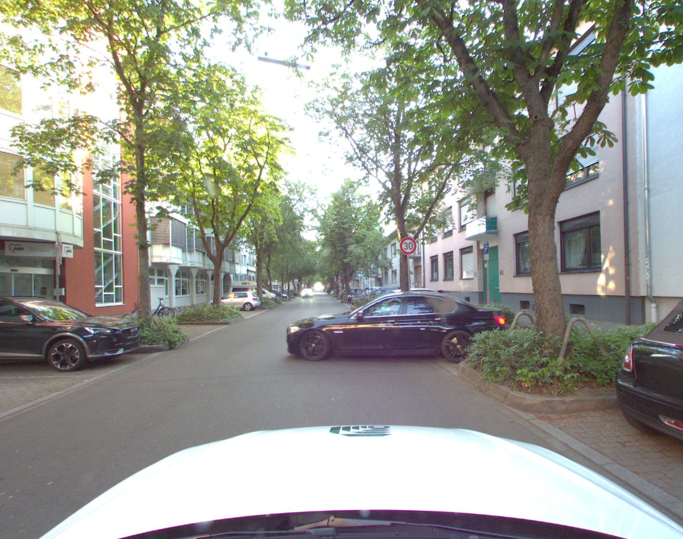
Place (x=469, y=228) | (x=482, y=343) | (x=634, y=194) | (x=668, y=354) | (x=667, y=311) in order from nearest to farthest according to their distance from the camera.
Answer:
(x=668, y=354), (x=667, y=311), (x=482, y=343), (x=634, y=194), (x=469, y=228)

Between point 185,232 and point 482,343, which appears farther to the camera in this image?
point 185,232

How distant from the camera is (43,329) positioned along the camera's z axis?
775 centimetres

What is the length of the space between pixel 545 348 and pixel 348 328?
152 inches

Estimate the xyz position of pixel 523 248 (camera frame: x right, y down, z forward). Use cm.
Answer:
(852, -93, 1695)

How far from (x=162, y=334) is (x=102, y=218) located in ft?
44.2

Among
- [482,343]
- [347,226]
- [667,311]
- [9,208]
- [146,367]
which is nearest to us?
[667,311]

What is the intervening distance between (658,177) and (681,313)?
8.56 meters

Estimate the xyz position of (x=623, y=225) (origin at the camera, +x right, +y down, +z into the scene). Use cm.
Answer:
(838, -128, 1069)

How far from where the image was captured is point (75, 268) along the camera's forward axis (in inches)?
679

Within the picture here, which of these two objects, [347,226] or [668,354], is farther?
[347,226]

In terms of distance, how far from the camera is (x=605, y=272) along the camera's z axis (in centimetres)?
1133

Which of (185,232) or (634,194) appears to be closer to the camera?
(634,194)

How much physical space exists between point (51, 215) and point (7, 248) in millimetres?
1749

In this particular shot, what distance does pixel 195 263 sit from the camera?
29469mm

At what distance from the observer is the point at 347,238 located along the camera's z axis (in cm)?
4151

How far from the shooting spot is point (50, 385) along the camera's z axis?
6.56 metres

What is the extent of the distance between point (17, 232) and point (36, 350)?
24.3 ft

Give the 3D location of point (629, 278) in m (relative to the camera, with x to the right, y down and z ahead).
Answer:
(8.27, 0.25, 10.27)

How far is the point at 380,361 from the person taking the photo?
7553mm

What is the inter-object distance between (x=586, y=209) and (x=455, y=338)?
8392mm

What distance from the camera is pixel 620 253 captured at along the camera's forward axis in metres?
10.8

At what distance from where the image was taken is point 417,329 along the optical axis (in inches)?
292
